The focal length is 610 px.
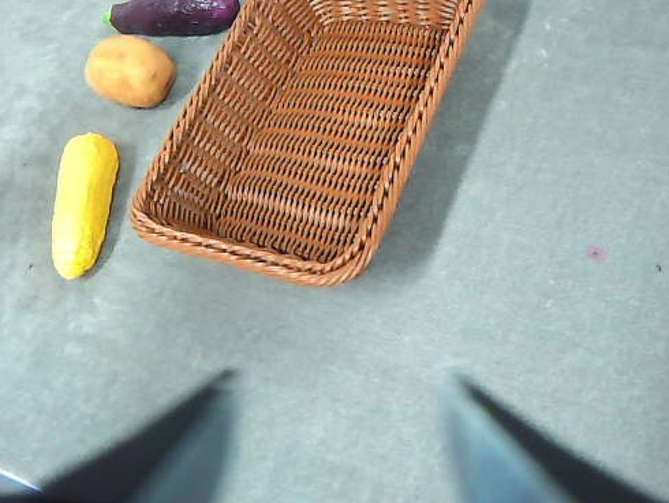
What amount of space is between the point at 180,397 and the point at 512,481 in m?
0.37

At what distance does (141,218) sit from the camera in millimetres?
435

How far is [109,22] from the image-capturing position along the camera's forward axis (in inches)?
25.87

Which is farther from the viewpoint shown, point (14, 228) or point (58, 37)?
point (58, 37)

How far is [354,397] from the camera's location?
39.2cm

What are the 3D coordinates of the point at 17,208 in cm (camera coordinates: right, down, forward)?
(-28.9, -3.9, 57.4)

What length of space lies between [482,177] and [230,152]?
20.1cm

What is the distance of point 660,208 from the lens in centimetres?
38.5

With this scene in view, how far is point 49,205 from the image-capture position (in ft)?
1.84

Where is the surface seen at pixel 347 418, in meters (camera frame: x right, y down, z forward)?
(0.008, 0.106, 0.387)

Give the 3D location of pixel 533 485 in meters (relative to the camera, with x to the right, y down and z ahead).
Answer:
(0.028, 0.033, 0.085)

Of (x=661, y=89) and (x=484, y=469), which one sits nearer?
(x=484, y=469)

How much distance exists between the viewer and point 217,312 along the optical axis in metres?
0.46

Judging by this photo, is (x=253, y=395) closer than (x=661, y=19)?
Yes

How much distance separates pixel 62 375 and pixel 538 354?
13.63 inches

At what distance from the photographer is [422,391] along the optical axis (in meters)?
0.38

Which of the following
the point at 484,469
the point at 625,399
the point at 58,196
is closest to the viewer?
the point at 484,469

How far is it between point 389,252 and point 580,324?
0.14 m

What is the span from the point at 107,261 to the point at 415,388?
280 mm

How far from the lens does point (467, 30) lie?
431mm

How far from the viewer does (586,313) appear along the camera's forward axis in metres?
0.37

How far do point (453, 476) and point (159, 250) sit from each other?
0.29 m

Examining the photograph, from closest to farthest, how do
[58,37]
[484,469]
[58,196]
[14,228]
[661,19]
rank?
[484,469] < [661,19] < [58,196] < [14,228] < [58,37]
